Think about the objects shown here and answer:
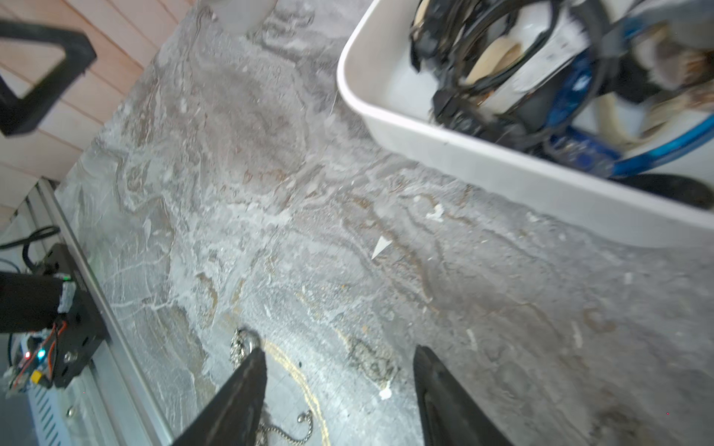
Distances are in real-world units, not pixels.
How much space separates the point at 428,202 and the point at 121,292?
1.179 feet

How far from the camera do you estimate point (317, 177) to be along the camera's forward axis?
0.808ft

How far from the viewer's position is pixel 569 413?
0.441 feet

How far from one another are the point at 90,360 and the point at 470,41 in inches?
18.39

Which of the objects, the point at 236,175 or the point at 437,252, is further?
the point at 236,175

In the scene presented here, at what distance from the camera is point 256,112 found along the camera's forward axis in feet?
1.022

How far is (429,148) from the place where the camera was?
157 millimetres

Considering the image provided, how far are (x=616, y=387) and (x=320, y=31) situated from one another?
0.396m

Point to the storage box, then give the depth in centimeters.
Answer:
[502, 173], 13.6 centimeters

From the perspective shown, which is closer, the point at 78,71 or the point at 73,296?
the point at 78,71

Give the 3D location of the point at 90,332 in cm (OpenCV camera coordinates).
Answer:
(-28.1, 11.7, 27.8)

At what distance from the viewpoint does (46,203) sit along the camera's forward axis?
1.451ft

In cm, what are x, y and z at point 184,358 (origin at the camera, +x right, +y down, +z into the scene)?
(-14.8, 12.2, 23.5)

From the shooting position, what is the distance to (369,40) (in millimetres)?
196

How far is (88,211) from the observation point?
1.257ft

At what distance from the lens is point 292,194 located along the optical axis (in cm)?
25.1

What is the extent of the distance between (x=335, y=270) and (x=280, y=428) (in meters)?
0.115

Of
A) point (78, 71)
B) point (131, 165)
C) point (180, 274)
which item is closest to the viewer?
point (78, 71)
